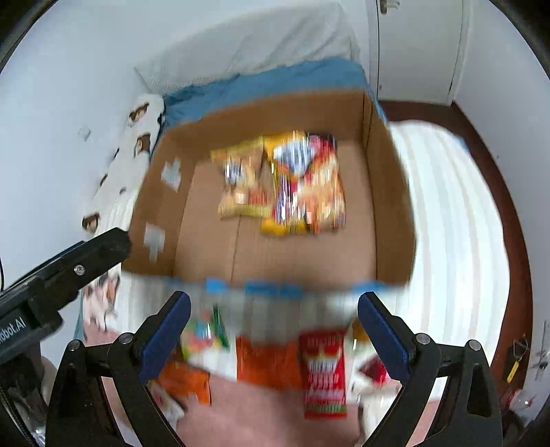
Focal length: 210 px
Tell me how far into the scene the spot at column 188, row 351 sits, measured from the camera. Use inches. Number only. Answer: 9.8
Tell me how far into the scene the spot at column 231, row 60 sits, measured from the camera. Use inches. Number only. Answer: 40.5
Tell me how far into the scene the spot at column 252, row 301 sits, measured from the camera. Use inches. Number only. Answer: 9.8
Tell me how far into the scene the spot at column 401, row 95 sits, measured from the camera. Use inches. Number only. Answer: 48.8
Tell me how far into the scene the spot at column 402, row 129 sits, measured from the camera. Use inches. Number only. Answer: 10.6
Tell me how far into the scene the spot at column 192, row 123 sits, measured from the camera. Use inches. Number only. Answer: 11.2
